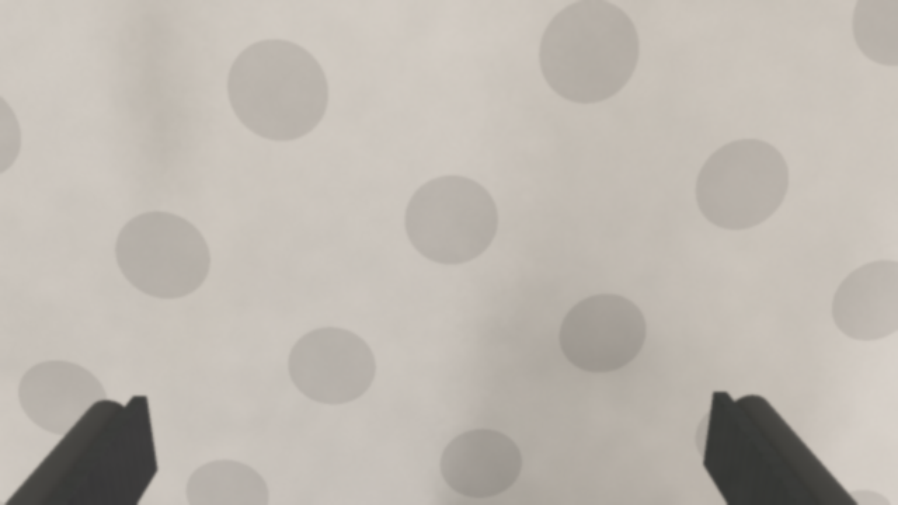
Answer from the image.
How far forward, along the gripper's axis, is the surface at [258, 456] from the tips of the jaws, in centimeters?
1.7 cm
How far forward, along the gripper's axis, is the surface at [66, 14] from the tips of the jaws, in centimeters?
1.5 cm
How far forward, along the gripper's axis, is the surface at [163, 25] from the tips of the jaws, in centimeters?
1.5 cm
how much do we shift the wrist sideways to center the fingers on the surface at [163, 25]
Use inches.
left: 1.6 in
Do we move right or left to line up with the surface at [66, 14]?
left
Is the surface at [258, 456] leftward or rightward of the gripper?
left
